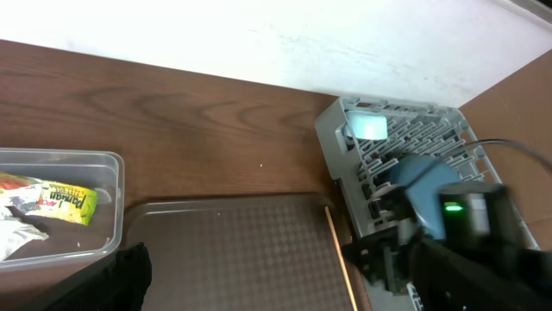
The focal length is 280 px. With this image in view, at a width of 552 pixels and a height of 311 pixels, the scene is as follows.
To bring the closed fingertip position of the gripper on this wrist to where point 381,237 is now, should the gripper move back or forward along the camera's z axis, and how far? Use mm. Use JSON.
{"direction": "forward", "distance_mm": 284}

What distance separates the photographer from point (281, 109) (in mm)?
677

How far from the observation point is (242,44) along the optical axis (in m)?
0.572

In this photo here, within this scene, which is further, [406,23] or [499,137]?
[499,137]

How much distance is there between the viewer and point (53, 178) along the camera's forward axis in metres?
0.378

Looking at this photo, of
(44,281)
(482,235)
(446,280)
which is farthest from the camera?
(44,281)

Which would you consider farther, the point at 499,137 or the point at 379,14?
the point at 499,137

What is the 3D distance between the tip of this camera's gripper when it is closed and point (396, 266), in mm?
331

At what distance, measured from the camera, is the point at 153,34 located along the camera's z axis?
0.518 m

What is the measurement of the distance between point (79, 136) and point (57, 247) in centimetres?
17.7

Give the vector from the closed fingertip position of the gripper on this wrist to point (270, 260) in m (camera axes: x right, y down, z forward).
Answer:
(-0.013, 0.152, 0.403)

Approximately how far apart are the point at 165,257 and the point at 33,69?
0.394 metres

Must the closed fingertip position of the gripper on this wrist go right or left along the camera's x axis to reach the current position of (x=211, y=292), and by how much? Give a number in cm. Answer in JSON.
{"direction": "left", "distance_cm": 10.3}

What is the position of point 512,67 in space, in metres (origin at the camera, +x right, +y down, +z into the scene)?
(0.677, -0.254, 0.801)

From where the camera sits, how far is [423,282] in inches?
3.50

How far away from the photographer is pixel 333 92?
2.524 ft

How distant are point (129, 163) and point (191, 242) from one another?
0.169 m

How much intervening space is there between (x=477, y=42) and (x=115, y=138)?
2.723 feet

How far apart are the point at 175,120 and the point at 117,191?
18.0 centimetres

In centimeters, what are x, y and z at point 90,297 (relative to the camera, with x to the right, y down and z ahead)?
(-4.5, 3.4, 6.7)

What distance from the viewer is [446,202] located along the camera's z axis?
30.0 centimetres

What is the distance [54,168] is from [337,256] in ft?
1.616

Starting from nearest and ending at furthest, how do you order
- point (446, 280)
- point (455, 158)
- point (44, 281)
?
1. point (446, 280)
2. point (44, 281)
3. point (455, 158)

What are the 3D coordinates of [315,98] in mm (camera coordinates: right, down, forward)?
(98, -154, 746)

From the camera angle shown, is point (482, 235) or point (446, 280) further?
point (482, 235)

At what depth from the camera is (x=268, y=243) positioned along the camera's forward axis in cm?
51.1

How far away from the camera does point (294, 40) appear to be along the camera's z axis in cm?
58.4
